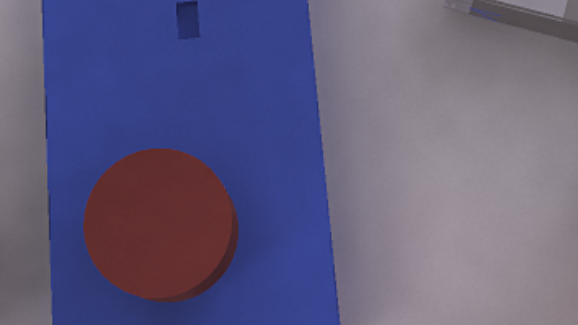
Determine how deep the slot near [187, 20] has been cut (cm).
0.4 cm
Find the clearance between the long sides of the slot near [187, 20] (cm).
0.5 cm
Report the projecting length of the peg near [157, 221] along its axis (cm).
1.6 cm
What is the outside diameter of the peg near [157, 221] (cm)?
3.4 cm
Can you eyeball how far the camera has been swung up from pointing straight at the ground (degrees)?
12°
